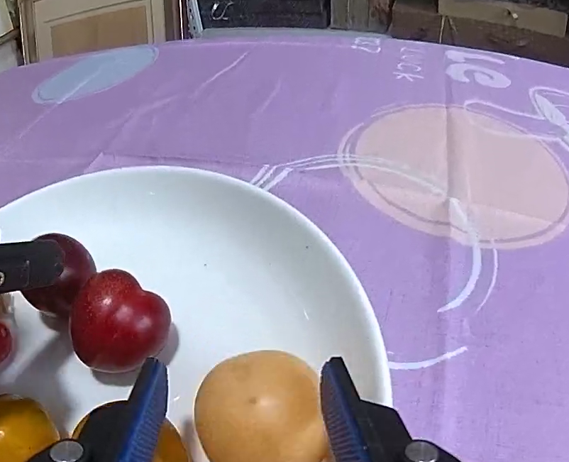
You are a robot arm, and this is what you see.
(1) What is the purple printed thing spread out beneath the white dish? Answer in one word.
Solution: Tablecloth
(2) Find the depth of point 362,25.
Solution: Approx. 110.5 centimetres
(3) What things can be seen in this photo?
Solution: There is a white dish holding dark red and yellow-orange fruits, a purple printed tablecloth, and parts of a dark gripper.
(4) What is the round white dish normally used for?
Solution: It is normally used for holding or serving food.
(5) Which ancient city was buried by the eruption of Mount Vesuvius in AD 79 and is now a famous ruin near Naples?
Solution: The city was Pompeii.
